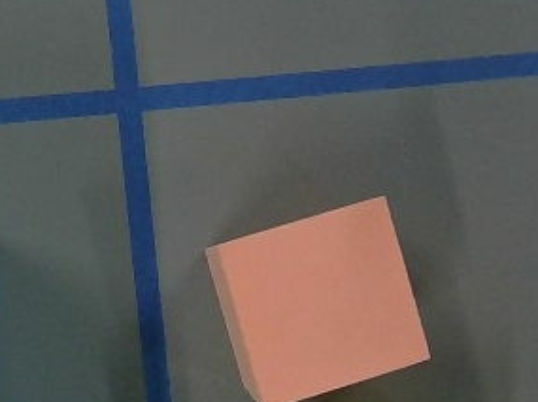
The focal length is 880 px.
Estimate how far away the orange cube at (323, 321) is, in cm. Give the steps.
Actual size ≈ 6.0 cm
Edge pixels: (295, 223), (343, 386)
Size in the image = √((343 - 295)² + (386 - 223)²) = 170 px
Distance = focal length · actual size / size in the image = 880 · 6.0 / 170 = 31.1 cm
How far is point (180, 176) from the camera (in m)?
0.36
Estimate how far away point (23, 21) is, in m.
0.36
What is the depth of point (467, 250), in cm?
37.2
